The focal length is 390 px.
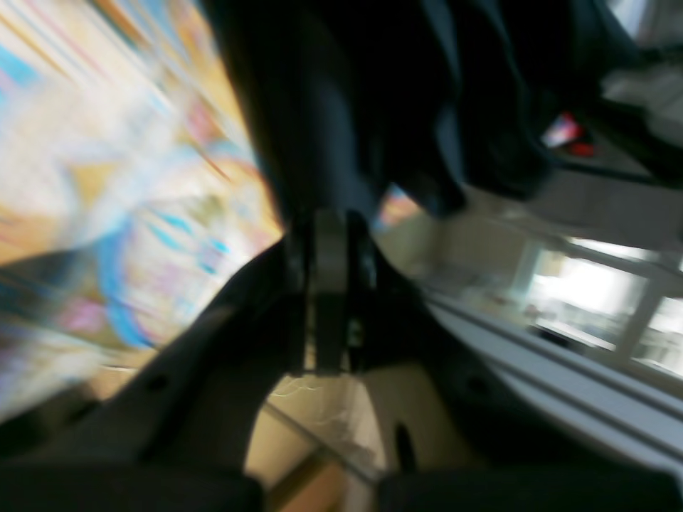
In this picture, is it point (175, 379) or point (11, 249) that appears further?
point (11, 249)

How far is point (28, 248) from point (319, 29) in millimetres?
114

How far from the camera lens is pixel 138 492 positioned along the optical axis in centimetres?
3.8

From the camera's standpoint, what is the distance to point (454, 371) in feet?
0.220

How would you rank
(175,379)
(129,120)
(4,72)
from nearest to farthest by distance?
(175,379)
(4,72)
(129,120)

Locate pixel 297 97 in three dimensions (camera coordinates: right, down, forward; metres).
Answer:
(-0.017, -0.059, 0.143)

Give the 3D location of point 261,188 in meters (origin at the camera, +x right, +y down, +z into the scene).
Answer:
(-0.034, -0.028, 0.162)

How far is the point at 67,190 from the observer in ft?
0.349

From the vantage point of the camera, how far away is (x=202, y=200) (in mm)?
142

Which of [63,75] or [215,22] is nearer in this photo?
[63,75]

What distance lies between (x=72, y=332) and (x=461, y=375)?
0.120m

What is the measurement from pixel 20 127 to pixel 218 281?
0.279 feet

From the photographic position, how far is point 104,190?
114mm

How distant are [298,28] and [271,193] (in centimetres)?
6.3

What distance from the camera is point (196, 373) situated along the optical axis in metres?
0.064

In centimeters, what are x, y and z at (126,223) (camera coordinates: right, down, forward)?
(-7.0, -1.0, 12.3)

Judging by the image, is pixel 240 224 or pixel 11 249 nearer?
pixel 11 249

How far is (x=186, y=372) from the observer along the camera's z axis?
0.064m

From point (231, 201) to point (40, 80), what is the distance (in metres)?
0.070

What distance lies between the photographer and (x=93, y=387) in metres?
0.132

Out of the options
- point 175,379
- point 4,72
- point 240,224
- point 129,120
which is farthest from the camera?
point 240,224

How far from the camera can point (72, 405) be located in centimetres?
12.9
